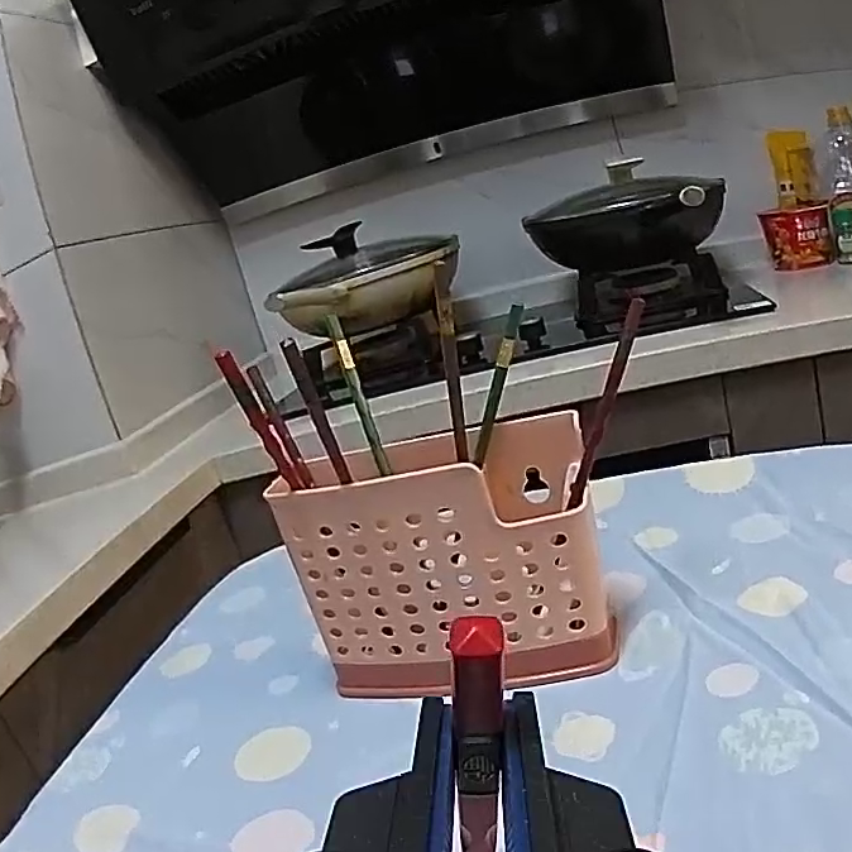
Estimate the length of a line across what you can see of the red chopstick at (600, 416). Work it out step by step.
Actual size ≈ 12.9 cm
Opposite edges: (569, 510), (640, 298)
Apparent size = √((640 − 569)² + (510 − 298)²) = 224 px
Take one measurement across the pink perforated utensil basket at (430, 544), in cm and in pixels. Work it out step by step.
Actual size ≈ 18.1 cm
Opposite edges: (304, 593), (594, 539)
Apparent size = √((594 − 304)² + (593 − 539)²) = 295 px
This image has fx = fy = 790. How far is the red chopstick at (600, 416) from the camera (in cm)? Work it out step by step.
Depth = focal length × actual size ÷ apparent size = 790 × 12.9 ÷ 224 = 45.5 cm
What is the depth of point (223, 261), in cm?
143.1
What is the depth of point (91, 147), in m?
1.02
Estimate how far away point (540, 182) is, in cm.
136.0
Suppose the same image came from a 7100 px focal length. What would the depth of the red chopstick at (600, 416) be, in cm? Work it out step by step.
Depth = focal length × actual size ÷ apparent size = 7100 × 12.9 ÷ 224 = 408.9 cm
